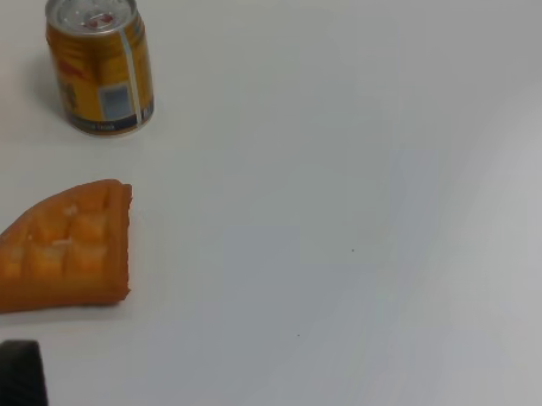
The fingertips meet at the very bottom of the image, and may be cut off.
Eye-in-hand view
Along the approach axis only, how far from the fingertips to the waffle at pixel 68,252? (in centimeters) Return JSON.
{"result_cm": 28.2}
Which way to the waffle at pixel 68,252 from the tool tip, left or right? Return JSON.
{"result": "left"}
